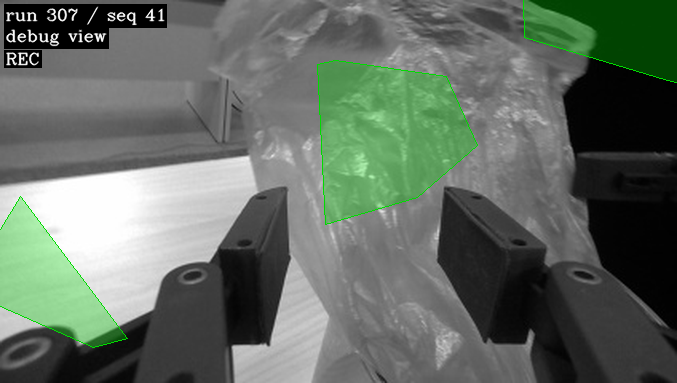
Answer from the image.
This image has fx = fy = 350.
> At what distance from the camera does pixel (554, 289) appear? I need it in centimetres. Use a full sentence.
As far as I can tell, pixel (554, 289) is 6.2 centimeters from the camera.
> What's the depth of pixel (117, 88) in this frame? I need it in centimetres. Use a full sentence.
Pixel (117, 88) is at a depth of 199.0 centimeters.
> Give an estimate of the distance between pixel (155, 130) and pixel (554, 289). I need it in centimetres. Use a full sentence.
The distance separating pixel (155, 130) and pixel (554, 289) is roughly 195.9 centimeters.
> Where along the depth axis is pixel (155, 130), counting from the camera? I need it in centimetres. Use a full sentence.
From where the picture was taken, pixel (155, 130) is about 173.8 centimeters away.
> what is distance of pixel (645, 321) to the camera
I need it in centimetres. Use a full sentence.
The depth of pixel (645, 321) is 5.4 centimeters.
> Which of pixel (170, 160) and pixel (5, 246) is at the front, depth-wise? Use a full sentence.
Looking at pixel (170, 160) and pixel (5, 246), what sits nearer the lens is pixel (5, 246).
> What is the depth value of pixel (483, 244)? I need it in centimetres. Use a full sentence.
Looking through the camera, pixel (483, 244) is about 7.9 centimeters away.
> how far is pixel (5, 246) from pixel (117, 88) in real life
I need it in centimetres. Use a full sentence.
Measured point to point, pixel (117, 88) and pixel (5, 246) are 206.8 centimeters apart.
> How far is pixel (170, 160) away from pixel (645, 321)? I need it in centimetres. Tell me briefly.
Straight-line distance, pixel (170, 160) to pixel (645, 321): 171.9 centimeters.
